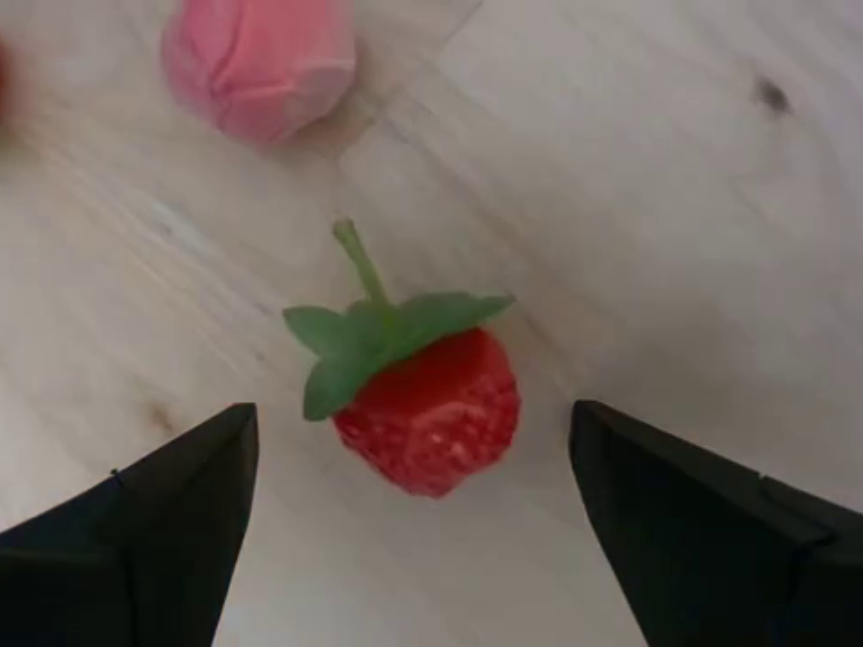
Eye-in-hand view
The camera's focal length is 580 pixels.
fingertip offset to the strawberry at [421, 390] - right by 0.0 in, up by 0.5 in, back by 0.4 in
